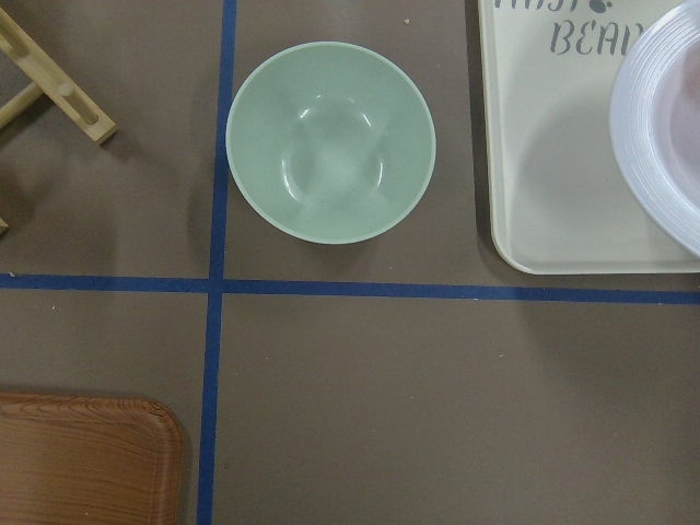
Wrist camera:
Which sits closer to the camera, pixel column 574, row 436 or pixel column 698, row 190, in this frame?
Pixel column 698, row 190
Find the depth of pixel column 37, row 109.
14.3 in
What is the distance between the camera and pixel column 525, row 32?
16.0 in
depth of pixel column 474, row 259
15.1 in
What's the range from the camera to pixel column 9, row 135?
14.1 in
